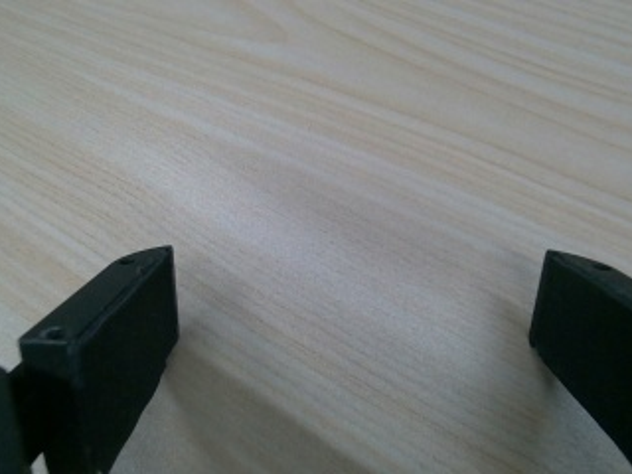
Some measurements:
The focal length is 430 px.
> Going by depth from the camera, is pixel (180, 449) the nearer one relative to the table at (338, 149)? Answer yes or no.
Yes
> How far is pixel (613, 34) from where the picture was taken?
The camera's distance to pixel (613, 34) comes out to 15.5 centimetres.
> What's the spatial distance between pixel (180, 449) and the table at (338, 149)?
Taking depth into account, pixel (180, 449) and the table at (338, 149) are 8.9 centimetres apart.
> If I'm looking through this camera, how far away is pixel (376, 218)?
The z-distance from the camera to pixel (376, 218) is 11.9 centimetres.
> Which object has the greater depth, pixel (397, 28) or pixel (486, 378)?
In this photo, of pixel (397, 28) and pixel (486, 378), the more distant one is pixel (397, 28).
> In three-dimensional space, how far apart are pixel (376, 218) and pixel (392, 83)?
The straight-line distance between pixel (376, 218) and pixel (392, 83) is 5.2 centimetres.
